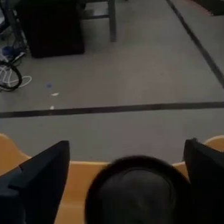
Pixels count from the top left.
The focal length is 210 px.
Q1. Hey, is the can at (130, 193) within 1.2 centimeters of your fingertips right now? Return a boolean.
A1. False

